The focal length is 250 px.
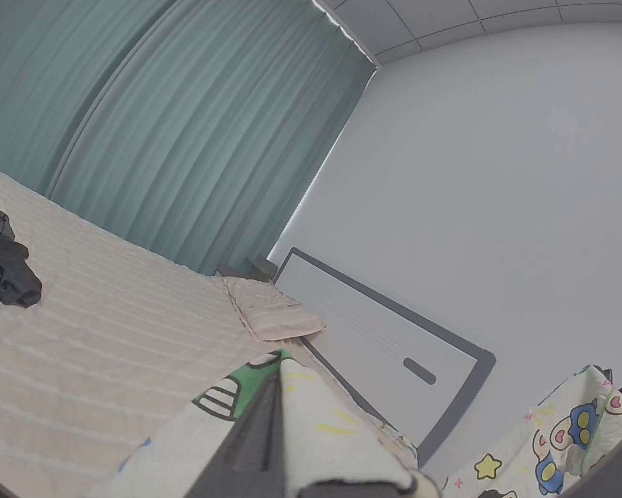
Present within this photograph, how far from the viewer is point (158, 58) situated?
1.236 metres

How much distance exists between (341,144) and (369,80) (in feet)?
2.861

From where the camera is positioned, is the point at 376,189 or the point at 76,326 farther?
the point at 376,189

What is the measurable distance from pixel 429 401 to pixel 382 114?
6.371ft

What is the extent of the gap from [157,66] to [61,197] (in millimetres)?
1100

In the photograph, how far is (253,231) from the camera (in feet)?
6.573

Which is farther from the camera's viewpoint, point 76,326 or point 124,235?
point 124,235

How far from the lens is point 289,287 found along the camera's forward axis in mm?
1678

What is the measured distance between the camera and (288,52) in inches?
67.22

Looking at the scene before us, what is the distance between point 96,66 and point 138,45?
1.037ft

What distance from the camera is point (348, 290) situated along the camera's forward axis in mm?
1318

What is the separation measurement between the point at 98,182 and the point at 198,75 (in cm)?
101.6

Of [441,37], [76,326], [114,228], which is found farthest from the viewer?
[441,37]

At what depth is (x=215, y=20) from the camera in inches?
52.53

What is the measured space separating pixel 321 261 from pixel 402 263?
0.568 meters

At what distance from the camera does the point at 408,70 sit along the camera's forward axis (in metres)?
1.818

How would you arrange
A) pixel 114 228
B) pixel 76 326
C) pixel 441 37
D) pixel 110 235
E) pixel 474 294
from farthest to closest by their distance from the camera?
pixel 441 37 > pixel 114 228 > pixel 110 235 > pixel 474 294 > pixel 76 326

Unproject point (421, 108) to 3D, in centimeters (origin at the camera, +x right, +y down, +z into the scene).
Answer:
(78.2, -95.8, 151.4)

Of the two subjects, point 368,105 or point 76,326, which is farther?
point 368,105

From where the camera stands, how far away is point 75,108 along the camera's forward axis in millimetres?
1041

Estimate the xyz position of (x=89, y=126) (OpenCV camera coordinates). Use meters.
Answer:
(-1.413, -0.795, 1.127)

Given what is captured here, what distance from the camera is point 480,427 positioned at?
635 mm

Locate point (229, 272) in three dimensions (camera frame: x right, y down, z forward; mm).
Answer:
(-654, 191, 1942)
